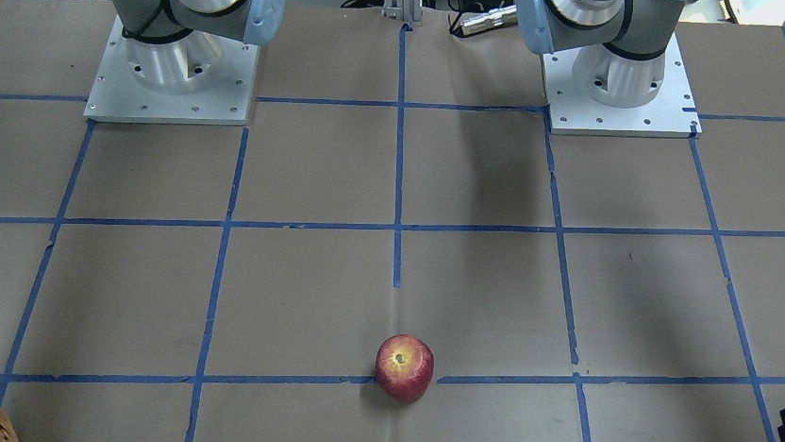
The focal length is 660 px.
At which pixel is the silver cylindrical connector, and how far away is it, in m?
(501, 16), 1.174 m
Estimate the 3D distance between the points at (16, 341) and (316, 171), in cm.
46.4
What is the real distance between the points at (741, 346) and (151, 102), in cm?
96.2
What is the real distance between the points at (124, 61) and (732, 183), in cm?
100.8
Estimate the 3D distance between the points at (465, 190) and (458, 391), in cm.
32.7
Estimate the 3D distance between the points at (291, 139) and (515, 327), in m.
0.468
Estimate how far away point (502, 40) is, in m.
1.169
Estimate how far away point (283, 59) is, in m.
1.140
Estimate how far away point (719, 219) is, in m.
1.004
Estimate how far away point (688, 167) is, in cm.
105.0
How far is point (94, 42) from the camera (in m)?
1.136
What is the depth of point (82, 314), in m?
0.876
